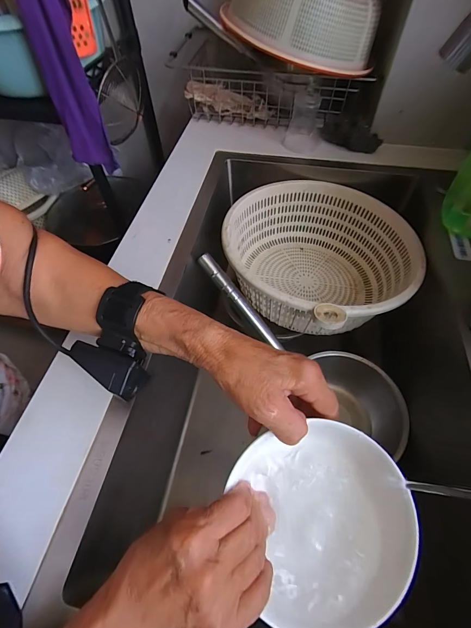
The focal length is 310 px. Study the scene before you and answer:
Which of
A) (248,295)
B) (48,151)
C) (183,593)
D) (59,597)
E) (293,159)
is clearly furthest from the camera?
(48,151)

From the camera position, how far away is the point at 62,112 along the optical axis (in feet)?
1.825

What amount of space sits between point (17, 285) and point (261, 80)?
22.47 inches

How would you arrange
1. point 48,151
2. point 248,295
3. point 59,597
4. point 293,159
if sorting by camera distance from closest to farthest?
point 59,597 → point 248,295 → point 293,159 → point 48,151

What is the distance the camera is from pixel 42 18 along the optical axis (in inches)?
18.12

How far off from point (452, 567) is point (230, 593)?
1.044 feet

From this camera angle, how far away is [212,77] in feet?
1.962

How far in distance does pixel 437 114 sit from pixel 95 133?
0.615 m

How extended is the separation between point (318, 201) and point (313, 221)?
0.143 ft

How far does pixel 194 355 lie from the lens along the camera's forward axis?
0.804 feet

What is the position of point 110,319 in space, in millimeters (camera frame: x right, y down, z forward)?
(-104, 5, 261)

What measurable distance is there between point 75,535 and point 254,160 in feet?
2.005

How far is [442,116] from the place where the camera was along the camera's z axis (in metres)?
0.542

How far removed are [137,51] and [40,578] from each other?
0.958 metres

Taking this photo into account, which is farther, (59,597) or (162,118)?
(162,118)

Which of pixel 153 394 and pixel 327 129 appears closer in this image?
pixel 153 394

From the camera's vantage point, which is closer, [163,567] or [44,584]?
[163,567]

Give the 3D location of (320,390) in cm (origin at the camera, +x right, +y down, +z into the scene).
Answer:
(6.5, 5.9, 23.9)

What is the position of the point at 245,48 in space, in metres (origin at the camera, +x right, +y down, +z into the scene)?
(0.018, -0.467, 0.549)

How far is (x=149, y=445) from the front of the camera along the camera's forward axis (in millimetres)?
499

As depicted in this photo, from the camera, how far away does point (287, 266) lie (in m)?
0.611

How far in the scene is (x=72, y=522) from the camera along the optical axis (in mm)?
267

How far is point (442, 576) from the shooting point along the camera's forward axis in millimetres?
357
